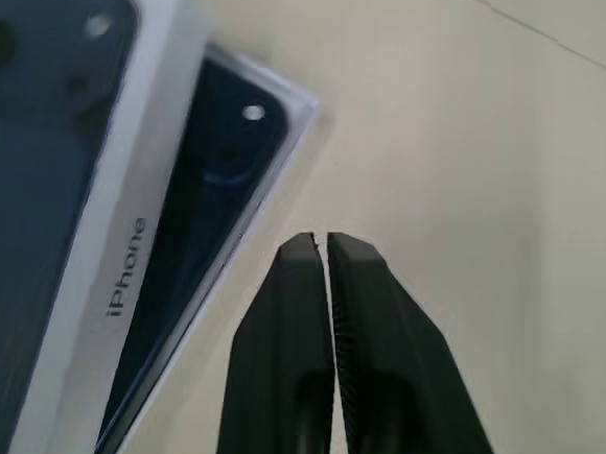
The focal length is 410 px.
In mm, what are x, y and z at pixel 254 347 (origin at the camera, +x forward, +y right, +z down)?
(63, -7, 18)

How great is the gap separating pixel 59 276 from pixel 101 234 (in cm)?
1.3

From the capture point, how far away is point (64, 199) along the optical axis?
0.303 feet

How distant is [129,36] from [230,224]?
0.061m

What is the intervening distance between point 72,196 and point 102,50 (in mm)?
35

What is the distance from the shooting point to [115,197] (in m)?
0.095

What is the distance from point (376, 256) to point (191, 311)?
0.240 ft

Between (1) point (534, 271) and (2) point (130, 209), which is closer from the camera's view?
(2) point (130, 209)

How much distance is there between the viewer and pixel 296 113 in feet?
0.466

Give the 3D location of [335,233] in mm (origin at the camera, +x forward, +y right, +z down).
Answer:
(91, 7, 1)

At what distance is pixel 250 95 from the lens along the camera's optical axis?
0.454 ft

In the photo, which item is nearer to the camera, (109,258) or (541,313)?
(109,258)

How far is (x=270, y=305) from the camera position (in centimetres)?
6.9

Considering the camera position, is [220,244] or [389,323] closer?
[389,323]

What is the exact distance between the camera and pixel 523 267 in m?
0.152

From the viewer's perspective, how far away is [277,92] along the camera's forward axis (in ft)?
0.464

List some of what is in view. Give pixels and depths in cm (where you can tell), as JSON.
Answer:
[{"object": "slim dark navy phone", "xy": [223, 165]}, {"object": "shallow white cardboard box", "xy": [307, 102], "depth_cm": 14.4}]

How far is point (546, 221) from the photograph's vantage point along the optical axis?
0.156 m
